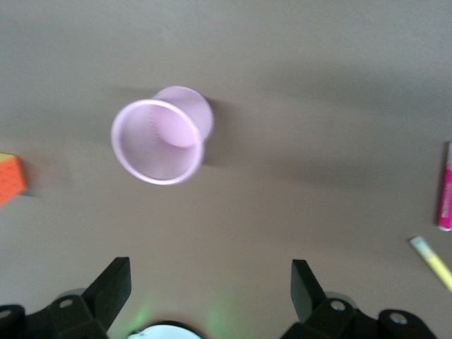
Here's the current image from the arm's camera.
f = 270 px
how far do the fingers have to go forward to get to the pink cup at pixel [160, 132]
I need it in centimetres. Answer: approximately 20.5 cm
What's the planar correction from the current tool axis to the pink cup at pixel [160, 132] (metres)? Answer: left by 0.078 m; up by 0.097 m
